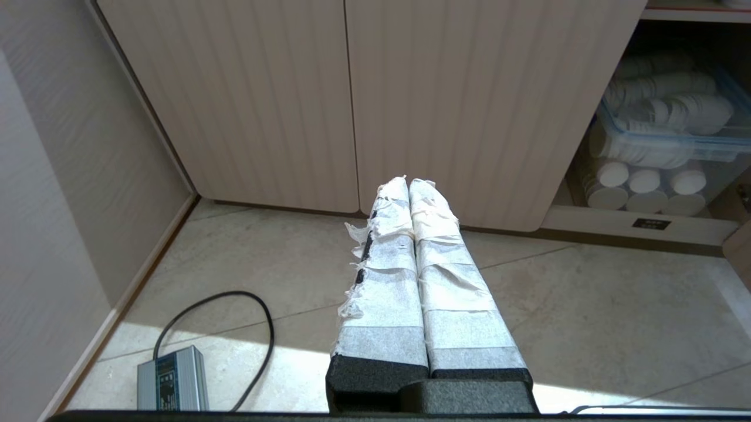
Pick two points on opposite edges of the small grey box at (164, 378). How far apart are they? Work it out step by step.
True span ≈ 12.2 cm
Edges: (137, 378), (205, 378)
Span in pixels = 205 - 137 = 68 px
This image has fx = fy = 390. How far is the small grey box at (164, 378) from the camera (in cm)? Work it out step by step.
Distance = focal length * true span / span in pixels = 390 * 12.2 / 68 = 70.0 cm
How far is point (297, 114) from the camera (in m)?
0.760
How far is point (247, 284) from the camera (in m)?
0.893
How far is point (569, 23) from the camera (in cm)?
55.6
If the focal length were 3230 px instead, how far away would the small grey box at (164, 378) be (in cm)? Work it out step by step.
Distance = focal length * true span / span in pixels = 3230 * 12.2 / 68 = 579.5 cm
